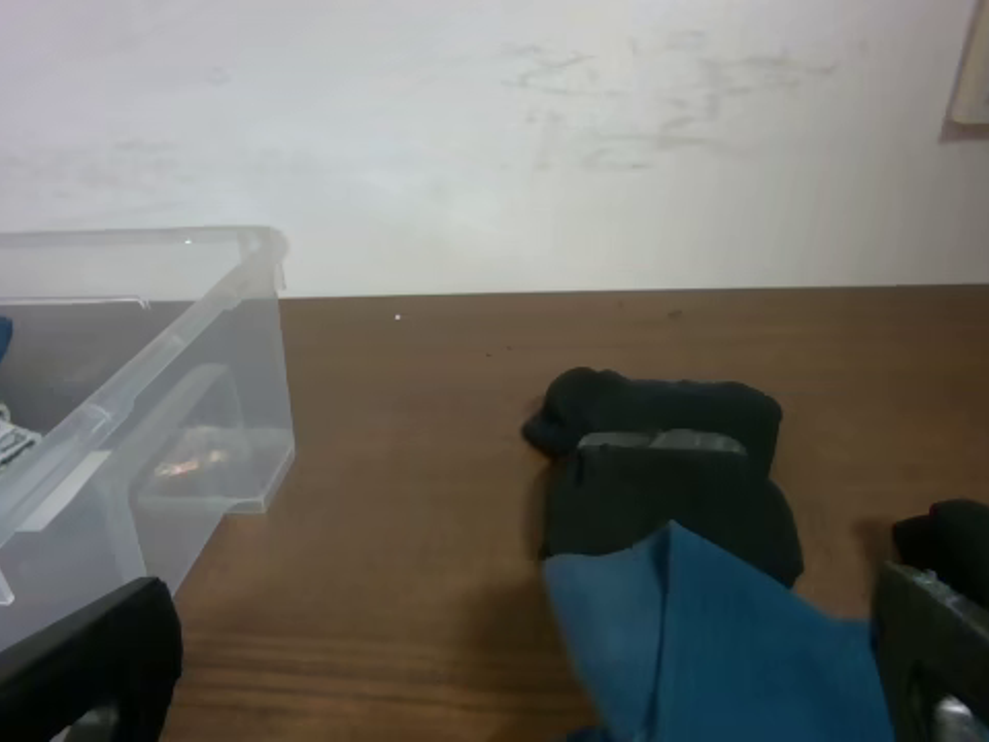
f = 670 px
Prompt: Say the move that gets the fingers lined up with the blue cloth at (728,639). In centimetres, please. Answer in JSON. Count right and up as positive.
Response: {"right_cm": 7.1, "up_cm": -8.8}

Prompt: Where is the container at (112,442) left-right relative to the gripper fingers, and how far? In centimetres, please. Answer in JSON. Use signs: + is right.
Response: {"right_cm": -13.3}

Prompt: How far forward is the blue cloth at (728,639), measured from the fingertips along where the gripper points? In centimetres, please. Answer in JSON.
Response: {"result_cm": 7.9}

